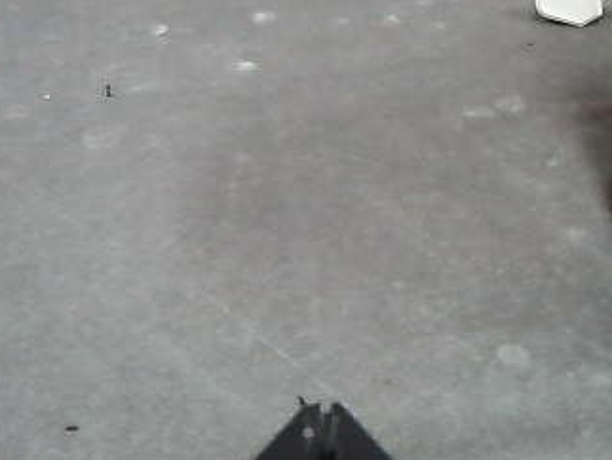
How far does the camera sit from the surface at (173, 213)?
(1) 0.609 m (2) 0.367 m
2

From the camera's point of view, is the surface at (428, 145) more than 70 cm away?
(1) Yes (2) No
2

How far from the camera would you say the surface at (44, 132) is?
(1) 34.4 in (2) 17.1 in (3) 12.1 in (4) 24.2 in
2

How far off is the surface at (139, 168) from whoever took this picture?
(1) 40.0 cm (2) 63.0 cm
1

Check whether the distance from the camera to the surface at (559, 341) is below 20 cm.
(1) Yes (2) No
2

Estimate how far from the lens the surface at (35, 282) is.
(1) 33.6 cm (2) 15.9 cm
1

